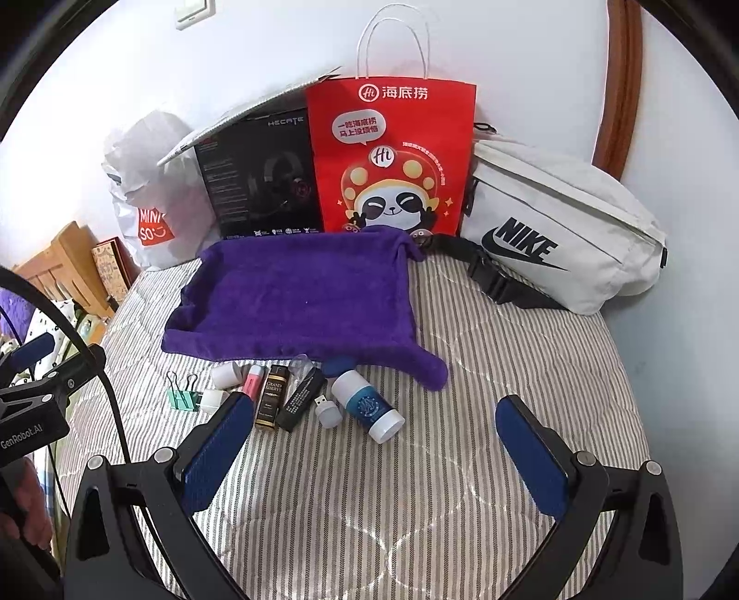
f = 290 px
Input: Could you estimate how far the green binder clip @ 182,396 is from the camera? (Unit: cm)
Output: 28.1
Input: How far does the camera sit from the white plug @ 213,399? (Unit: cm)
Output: 27.1
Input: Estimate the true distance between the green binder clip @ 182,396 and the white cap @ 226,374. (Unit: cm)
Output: 7.3
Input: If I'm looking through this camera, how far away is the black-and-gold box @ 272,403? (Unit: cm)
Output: 28.6
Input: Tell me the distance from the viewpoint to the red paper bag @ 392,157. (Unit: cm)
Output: 36.4
